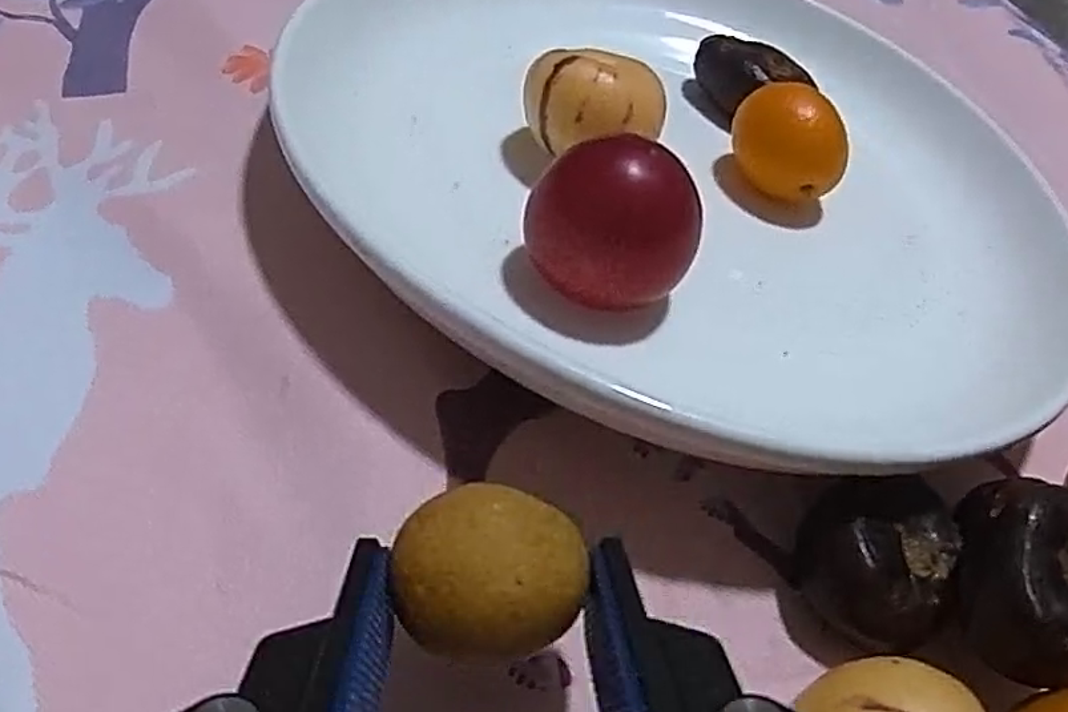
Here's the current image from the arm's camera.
Which way, right or left, would the yellow fruit at (486,578) travel in the picture if someone kicked it straight away from the dark fruit at (1047,578)? Answer: Left
After turning the image a quarter turn clockwise, would the yellow fruit at (486,578) sit above or below the dark fruit at (1047,578)? Answer: Above
Assuming grippers parked at each side edge of the image and the closer one picks things up, will the right gripper pick up the white plate at (922,325)? Answer: Yes
If the photo were flipped horizontally, which side would the white plate at (922,325) be on, right or left? Answer: Left
